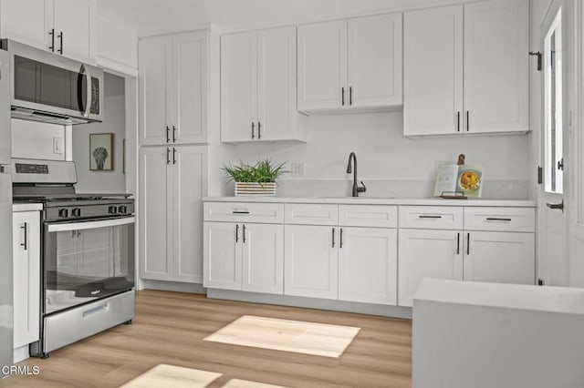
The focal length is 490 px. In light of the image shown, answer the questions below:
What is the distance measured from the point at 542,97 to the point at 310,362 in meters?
2.23

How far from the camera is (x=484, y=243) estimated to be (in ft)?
11.2

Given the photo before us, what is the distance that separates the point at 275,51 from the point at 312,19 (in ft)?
1.39

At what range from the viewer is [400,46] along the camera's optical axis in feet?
12.7

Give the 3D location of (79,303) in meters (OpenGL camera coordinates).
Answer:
(-1.28, -0.67, -2.95)

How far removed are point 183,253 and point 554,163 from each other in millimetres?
3063

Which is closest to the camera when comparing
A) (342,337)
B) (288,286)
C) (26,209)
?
(26,209)

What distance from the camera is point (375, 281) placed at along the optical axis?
3689mm

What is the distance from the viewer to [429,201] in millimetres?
3543

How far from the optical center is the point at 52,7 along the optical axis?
333cm

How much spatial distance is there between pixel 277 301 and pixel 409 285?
1112 millimetres

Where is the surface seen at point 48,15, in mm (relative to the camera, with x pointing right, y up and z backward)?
(-1651, 1217, -3305)

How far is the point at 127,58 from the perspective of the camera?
14.7ft

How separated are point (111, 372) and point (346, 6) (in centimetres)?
312

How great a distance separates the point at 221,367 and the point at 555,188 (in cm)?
213

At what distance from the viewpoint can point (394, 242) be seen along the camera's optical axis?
3637 millimetres

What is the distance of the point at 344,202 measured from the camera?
149 inches

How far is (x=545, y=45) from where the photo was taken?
3049 mm

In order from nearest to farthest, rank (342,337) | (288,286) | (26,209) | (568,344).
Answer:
(568,344)
(26,209)
(342,337)
(288,286)

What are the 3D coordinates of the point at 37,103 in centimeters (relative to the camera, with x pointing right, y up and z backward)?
(-154, 55, -296)

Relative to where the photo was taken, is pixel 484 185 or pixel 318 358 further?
pixel 484 185

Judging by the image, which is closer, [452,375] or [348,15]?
[452,375]

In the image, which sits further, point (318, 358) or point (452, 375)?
point (318, 358)
